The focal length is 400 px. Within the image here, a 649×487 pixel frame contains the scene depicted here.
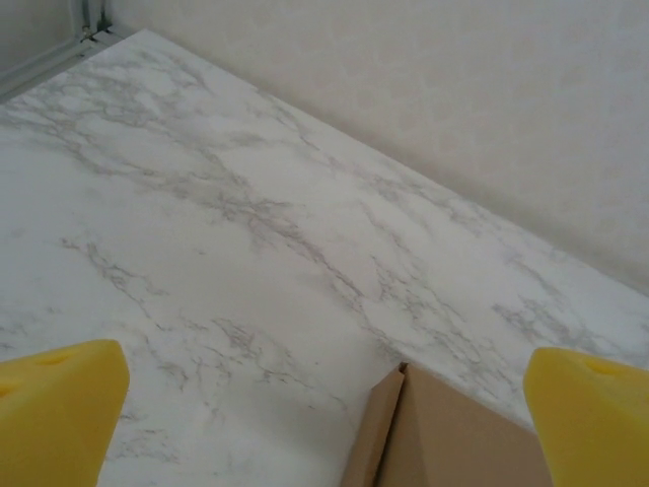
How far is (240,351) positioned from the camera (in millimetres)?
323

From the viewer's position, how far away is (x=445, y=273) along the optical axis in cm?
46.1

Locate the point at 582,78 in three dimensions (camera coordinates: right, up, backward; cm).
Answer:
(28.4, 17.8, -42.9)

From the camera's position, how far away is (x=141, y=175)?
0.39 meters

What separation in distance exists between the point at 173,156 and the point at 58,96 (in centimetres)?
13.5

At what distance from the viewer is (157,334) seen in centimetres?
30.8

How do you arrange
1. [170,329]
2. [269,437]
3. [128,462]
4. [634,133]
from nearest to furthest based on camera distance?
[128,462] < [269,437] < [170,329] < [634,133]

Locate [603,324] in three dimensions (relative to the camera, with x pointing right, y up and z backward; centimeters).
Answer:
(36.4, -10.7, -50.9)

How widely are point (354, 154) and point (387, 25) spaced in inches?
6.16

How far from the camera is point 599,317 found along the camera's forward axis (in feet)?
1.69

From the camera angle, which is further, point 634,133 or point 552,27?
point 634,133

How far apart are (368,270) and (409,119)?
8.94 inches

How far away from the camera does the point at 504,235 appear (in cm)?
54.4

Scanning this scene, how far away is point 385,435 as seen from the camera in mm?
272

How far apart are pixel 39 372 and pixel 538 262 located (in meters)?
0.58

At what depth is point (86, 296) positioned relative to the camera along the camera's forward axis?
0.30 meters

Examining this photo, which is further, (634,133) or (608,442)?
(634,133)
